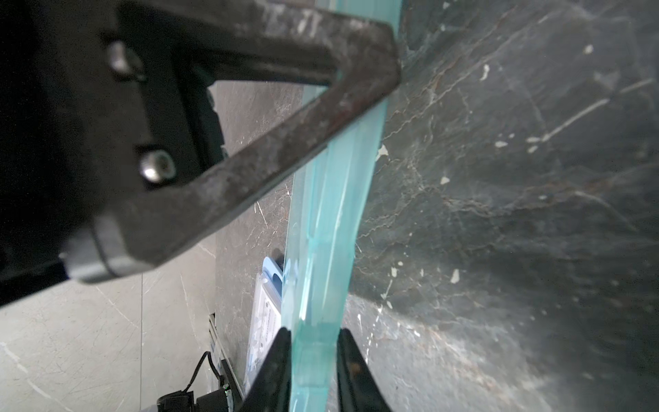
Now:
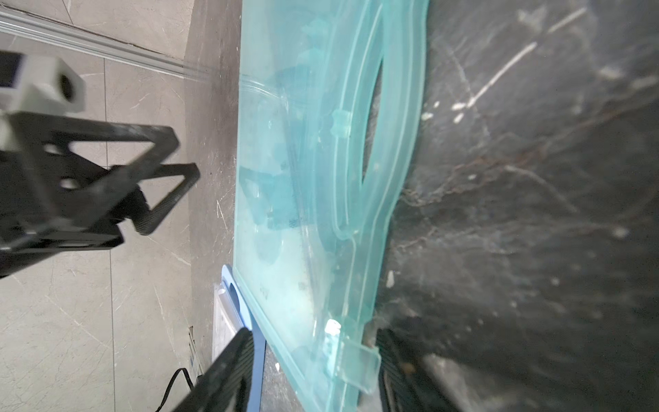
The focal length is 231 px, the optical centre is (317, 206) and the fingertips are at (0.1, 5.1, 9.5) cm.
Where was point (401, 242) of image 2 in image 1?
[469, 246]
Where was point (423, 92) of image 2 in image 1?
[499, 124]
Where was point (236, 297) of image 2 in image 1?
[280, 286]
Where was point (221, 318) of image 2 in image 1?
[265, 304]
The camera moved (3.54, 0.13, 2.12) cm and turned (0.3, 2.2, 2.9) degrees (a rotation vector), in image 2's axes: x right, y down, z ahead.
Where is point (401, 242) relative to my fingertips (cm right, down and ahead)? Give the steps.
Match in image 1: (469, 246)
Lens distortion: small
Corrected for the turn = (469, 246) rotated by (-0.3, -2.2, -2.9) degrees = (459, 239)
Disparity in x = 459 - 401 = 58 px
Pixels from centre = 459 - 317 = 142 px
Depth = (focal length × move right - pixels from centre × move ahead) / disparity = (231 × 3.54 - 142 × 2.12) / 58 = (817.74 - 301.04) / 58 = 516.7 / 58 = 8.9 cm
Right of the camera = (x - centre x) × depth / focal length = (401 - 317) × 8.9 / 231 = 3.2 cm
Down from the camera = (y - centre y) × depth / focal length = (242 - 206) × 8.9 / 231 = 1.4 cm
Offset = (right, down, depth) - fingertips = (3.2, 1.4, 8.9) - (0.1, 5.1, 9.5) = (3.1, -3.7, -0.6) cm
Between the fingers? no
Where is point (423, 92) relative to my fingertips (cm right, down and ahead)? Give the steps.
Match in image 1: (499, 124)
Lens distortion: small
Corrected for the turn = (499, 124) rotated by (-0.3, -2.2, -2.9) degrees = (481, 119)
Disparity in x = 481 - 423 = 58 px
Pixels from centre = 481 - 317 = 164 px
Depth = (focal length × move right - pixels from centre × move ahead) / disparity = (231 × 3.54 - 164 × 2.12) / 58 = (817.74 - 347.68) / 58 = 470.06 / 58 = 8.1 cm
Right of the camera ≈ 3.7 cm
Down from the camera ≈ -3.7 cm
Offset = (right, down, depth) - fingertips = (3.7, -3.7, 8.1) - (0.1, 5.1, 9.5) = (3.6, -8.8, -1.4) cm
Between the fingers? no
